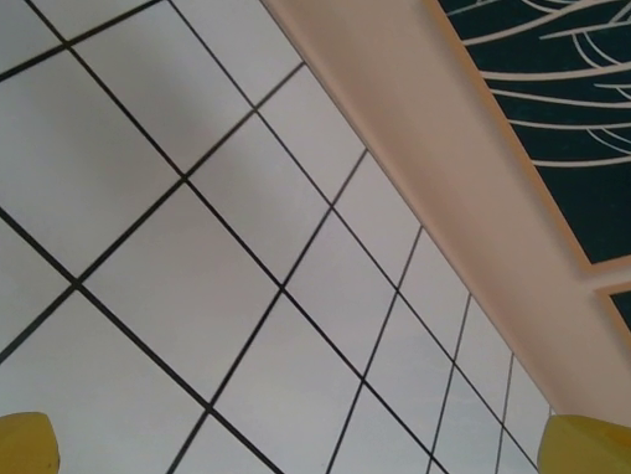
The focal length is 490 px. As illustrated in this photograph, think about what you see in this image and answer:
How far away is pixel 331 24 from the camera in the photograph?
18.12 inches

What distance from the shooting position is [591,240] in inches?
19.43

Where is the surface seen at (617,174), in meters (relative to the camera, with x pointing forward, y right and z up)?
(0.447, 0.268, 0.055)

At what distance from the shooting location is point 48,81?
26.5cm

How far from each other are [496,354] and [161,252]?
1.348ft

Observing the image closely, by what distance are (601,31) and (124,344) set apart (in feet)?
1.335

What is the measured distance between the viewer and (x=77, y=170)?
0.852 ft

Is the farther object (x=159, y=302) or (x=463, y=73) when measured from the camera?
(x=463, y=73)

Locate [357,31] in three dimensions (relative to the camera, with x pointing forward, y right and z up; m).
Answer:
(0.456, 0.038, 0.187)

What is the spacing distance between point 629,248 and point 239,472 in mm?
424

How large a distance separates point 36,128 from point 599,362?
61.5 cm

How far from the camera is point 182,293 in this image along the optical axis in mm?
283

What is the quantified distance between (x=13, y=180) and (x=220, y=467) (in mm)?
185

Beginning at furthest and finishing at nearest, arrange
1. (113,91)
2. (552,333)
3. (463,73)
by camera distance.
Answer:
(552,333)
(463,73)
(113,91)

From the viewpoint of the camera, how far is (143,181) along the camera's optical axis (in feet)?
0.943

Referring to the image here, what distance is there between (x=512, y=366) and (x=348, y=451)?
11.92 inches

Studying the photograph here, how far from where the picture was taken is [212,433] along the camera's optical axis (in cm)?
26.8

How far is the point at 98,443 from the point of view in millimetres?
223

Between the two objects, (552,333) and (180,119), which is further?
(552,333)

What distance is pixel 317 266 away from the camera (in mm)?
377

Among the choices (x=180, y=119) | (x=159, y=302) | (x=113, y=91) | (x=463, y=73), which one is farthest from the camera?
(x=463, y=73)

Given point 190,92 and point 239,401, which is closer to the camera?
point 239,401

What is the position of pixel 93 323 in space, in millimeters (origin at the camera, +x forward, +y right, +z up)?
(239, -112, -43)
